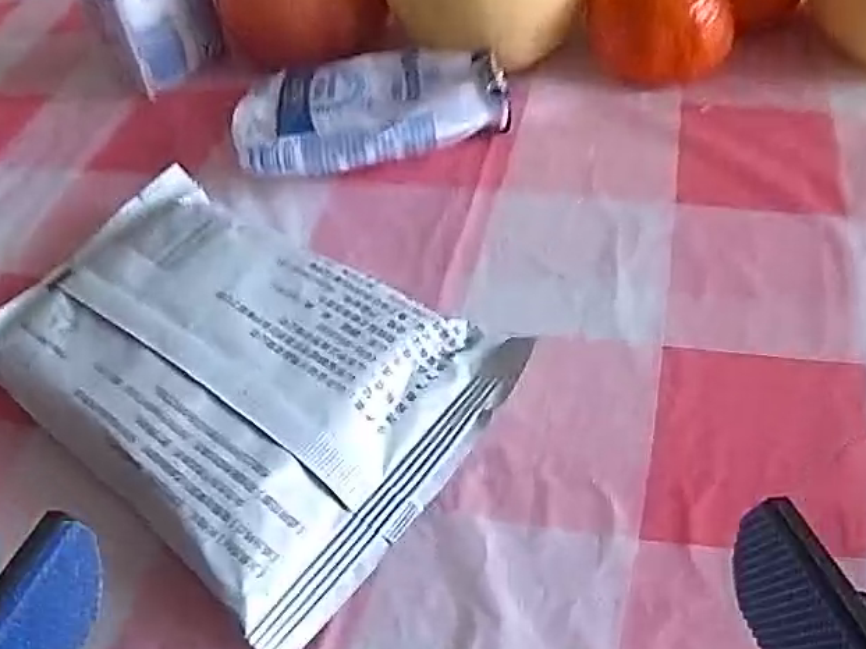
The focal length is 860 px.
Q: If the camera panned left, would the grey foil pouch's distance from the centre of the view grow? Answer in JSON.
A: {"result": "no"}
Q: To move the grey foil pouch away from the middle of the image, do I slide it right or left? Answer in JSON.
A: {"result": "left"}
